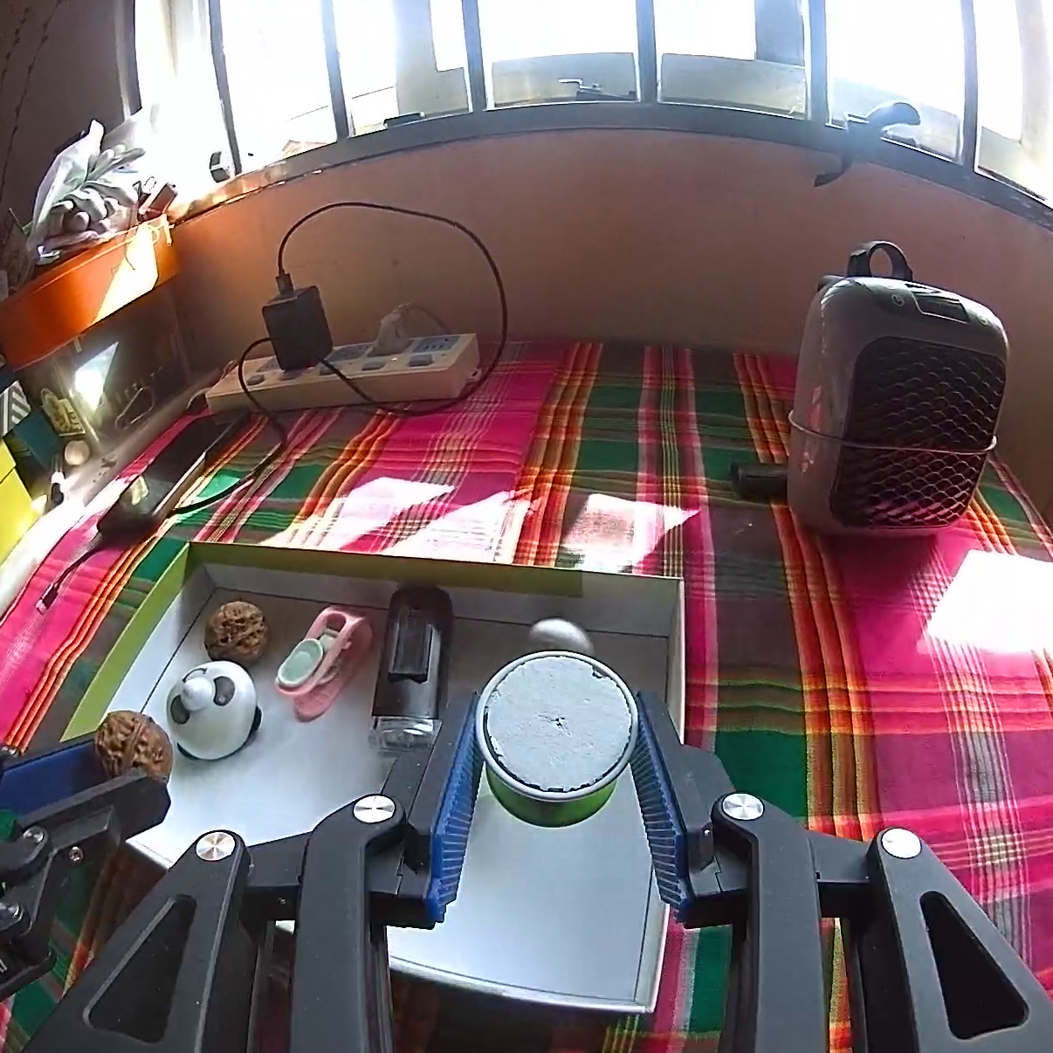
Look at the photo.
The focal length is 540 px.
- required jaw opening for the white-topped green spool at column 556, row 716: 0.032 m
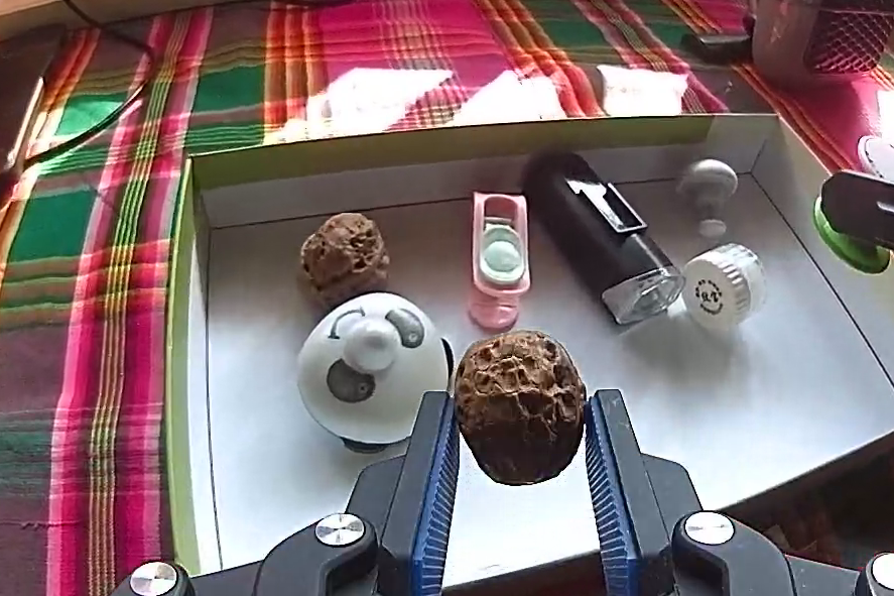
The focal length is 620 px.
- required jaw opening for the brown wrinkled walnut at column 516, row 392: 0.024 m
